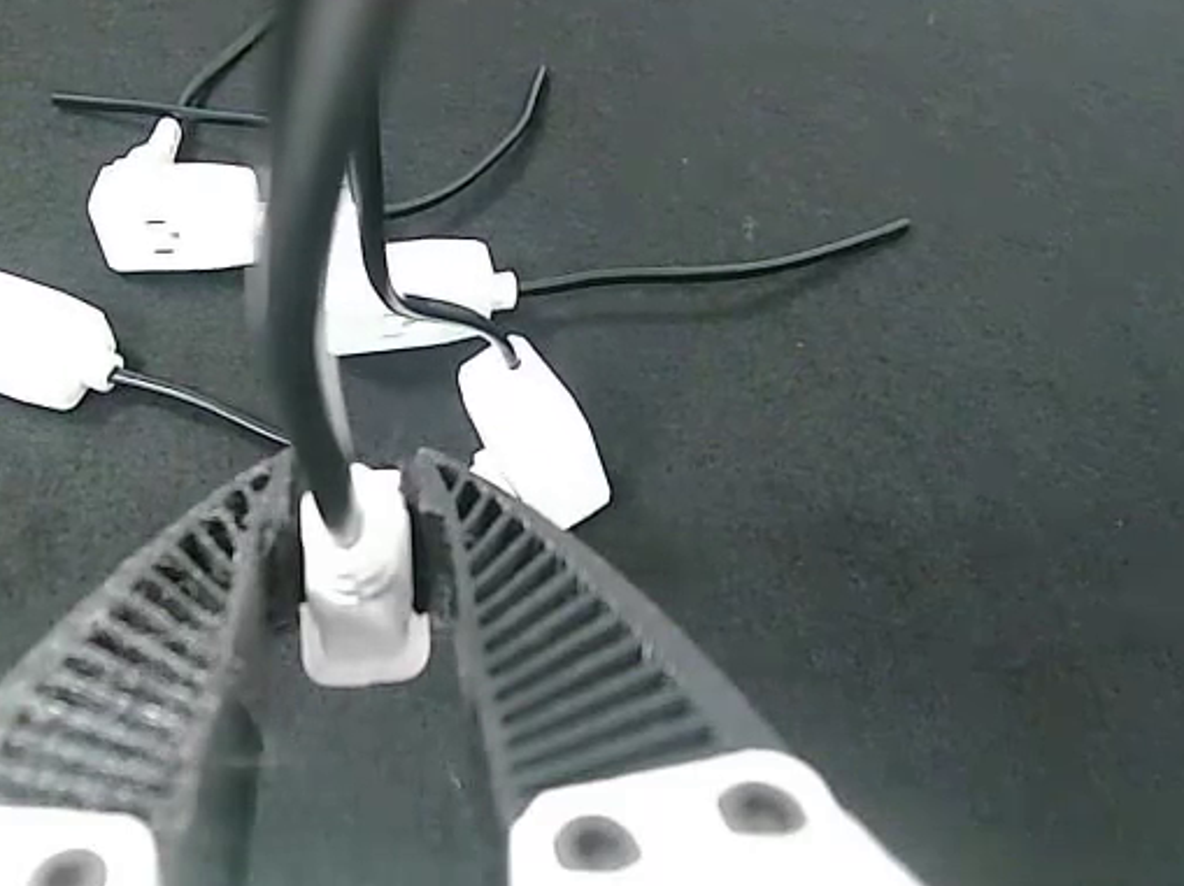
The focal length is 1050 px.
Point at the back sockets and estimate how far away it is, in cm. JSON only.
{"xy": [173, 212], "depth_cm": 30.2}
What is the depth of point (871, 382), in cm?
28.5
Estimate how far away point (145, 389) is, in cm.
28.9
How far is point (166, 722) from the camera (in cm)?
9.1
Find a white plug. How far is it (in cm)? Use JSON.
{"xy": [364, 617], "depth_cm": 12.3}
